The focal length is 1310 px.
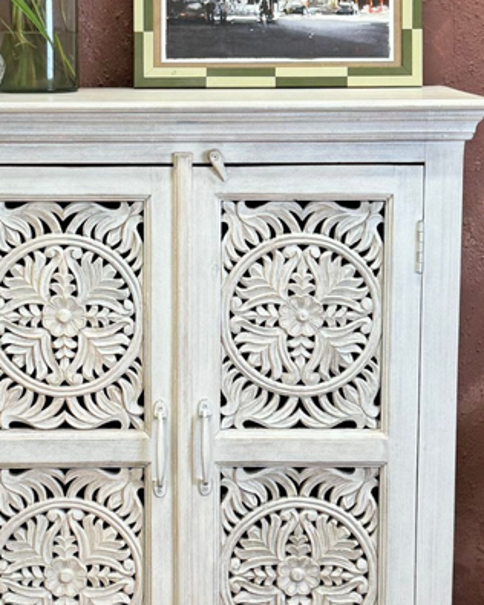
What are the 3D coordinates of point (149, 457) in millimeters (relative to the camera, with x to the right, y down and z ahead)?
(-159, 265, 2250)

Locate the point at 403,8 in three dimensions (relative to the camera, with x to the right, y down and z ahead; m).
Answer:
(0.31, -0.56, 2.48)

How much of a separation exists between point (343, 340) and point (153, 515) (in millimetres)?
445

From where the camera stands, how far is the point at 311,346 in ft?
7.40

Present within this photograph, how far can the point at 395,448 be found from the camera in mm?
2281

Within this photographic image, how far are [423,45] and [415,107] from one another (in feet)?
1.49

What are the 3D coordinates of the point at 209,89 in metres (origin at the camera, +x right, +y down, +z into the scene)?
(-0.06, -0.39, 2.38)

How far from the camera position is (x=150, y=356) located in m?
2.23

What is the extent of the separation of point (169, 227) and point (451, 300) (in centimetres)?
50

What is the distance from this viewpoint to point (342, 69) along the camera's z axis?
245 cm

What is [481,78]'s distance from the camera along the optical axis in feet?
8.41

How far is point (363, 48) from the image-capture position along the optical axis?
8.14 feet

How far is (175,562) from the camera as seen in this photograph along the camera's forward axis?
2.28m

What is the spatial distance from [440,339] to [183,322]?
0.44m

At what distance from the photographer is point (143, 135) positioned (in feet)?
7.06

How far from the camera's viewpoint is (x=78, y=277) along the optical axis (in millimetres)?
2205

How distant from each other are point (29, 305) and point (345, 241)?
0.55 m

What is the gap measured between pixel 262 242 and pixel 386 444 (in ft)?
1.35
